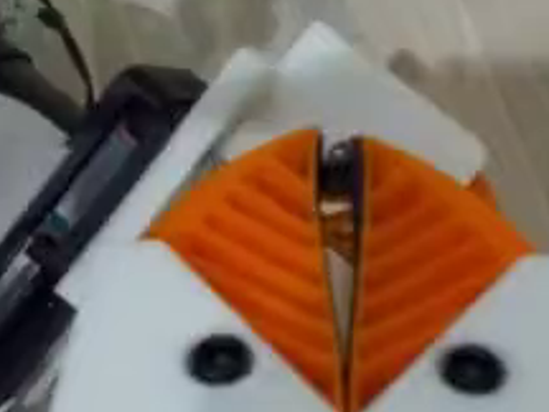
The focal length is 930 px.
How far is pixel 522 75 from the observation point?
0.38 metres

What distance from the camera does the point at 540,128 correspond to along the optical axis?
1.246ft

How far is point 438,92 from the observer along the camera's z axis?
38.7 centimetres

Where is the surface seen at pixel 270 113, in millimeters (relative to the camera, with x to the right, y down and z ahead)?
(-1, -21, 213)

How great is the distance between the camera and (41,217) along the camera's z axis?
216 mm

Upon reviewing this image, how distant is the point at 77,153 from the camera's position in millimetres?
214

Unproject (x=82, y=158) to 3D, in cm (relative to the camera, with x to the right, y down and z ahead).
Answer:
(-4.3, -1.1, 21.4)

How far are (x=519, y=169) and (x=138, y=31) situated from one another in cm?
17.6

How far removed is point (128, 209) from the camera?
0.21 meters

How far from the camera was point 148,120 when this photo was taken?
8.31 inches

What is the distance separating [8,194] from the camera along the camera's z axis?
0.699 ft

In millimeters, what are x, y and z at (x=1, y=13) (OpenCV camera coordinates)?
(-124, -87, 422)

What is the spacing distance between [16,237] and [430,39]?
0.728 ft

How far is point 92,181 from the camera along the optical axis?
214 mm

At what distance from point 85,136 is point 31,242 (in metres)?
0.03
